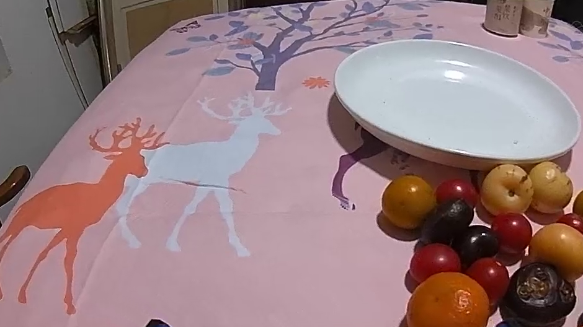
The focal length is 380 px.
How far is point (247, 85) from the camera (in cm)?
43.4
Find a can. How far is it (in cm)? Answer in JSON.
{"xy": [503, 7], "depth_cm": 52.6}
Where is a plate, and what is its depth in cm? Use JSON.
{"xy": [455, 104], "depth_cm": 37.6}
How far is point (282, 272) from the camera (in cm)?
24.4
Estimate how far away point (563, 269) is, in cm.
20.8
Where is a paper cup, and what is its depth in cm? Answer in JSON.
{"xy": [538, 4], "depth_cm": 51.7}
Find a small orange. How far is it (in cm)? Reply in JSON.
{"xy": [407, 199], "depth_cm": 25.0}
